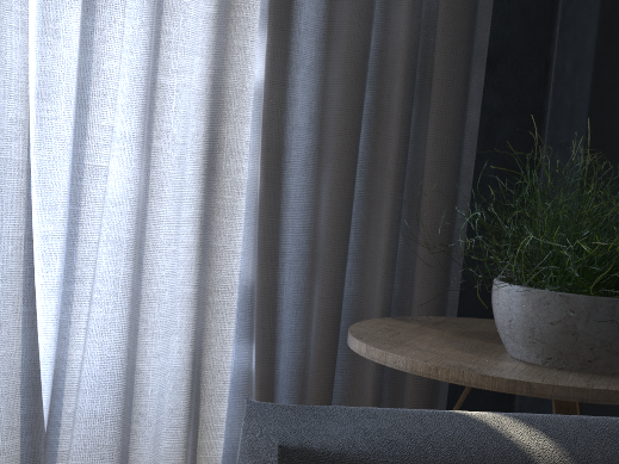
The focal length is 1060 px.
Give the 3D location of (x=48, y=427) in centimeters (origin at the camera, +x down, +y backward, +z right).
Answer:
(38, -206, -50)

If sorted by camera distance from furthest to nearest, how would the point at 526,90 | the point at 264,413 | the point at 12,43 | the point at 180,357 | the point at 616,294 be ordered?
the point at 526,90
the point at 180,357
the point at 12,43
the point at 616,294
the point at 264,413

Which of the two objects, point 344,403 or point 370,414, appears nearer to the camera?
point 370,414

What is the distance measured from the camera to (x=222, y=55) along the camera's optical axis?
2.09 metres

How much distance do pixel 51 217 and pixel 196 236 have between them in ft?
0.92

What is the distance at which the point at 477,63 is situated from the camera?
7.40ft

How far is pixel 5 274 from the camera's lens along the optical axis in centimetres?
200

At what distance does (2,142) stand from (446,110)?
88 centimetres

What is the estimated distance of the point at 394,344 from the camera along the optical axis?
1529 millimetres

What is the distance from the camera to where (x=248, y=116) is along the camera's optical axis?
6.88ft

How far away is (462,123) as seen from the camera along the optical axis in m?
2.22

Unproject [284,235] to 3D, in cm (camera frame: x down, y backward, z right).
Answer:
(1, -214, -5)

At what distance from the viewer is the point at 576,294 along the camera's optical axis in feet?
4.96

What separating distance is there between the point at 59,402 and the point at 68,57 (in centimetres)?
66

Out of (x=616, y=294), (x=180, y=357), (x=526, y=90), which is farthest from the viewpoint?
(x=526, y=90)

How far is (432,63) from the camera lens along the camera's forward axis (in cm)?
223

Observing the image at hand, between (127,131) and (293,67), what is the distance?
0.35 metres

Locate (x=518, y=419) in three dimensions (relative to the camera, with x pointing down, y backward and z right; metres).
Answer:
(0.20, -1.14, 0.23)

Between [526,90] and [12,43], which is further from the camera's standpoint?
[526,90]

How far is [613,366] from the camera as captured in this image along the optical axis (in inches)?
56.7

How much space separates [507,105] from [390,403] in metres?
0.75

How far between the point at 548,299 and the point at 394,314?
2.86 ft
